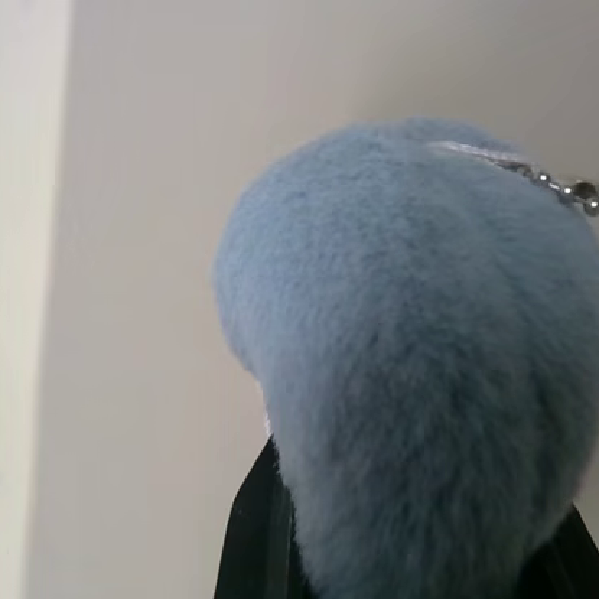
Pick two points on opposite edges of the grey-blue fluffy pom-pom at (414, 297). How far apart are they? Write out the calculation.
Physical span ≈ 6.0 cm
Opposite edges: (357, 126), (511, 583)
Span in the image = √((511 - 357)² + (583 - 126)²) = 482 px
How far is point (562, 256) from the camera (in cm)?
6.5
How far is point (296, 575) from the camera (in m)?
0.060
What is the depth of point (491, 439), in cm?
5.7
